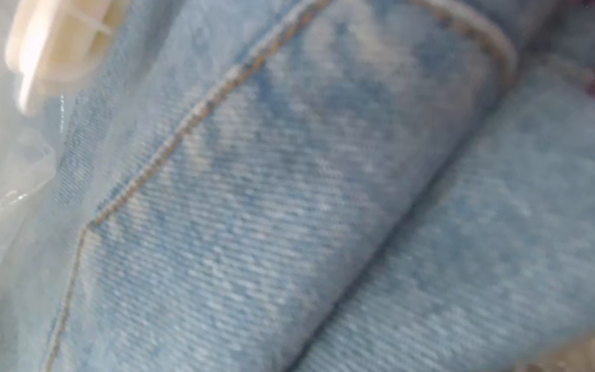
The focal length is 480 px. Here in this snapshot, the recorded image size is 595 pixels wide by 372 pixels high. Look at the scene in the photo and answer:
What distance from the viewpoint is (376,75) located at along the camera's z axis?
0.219 feet

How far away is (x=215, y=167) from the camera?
0.08 metres

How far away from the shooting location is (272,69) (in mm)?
72

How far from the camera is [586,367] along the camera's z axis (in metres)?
0.11

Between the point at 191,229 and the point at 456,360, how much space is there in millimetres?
50

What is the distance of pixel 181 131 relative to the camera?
8.5 cm

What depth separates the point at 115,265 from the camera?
10.0 cm

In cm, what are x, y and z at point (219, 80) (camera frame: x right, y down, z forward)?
(-1.3, -1.6, 7.8)

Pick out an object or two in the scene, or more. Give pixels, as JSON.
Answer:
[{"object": "denim trousers", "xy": [291, 232]}]

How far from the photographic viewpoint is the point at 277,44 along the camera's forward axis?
0.07m

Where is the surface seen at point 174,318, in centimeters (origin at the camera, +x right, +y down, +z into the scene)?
(-2.5, 2.5, 9.1)

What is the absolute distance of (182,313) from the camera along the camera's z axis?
0.09 meters
